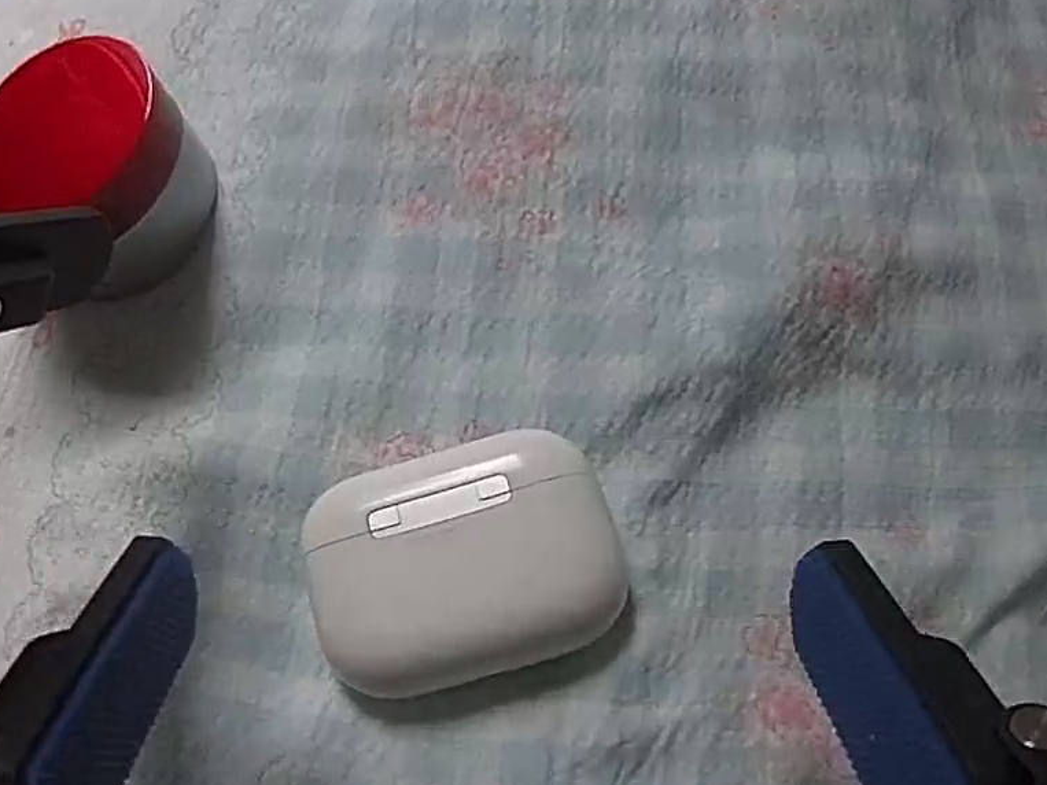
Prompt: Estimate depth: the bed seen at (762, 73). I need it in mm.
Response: Around 196 mm.

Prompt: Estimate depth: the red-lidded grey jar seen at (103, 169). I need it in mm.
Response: Around 161 mm.

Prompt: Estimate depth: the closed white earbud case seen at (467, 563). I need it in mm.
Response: Around 143 mm.

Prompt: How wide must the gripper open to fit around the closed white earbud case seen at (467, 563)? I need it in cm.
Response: Around 5.7 cm.

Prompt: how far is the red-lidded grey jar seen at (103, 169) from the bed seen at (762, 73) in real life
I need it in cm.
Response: Around 15.5 cm.

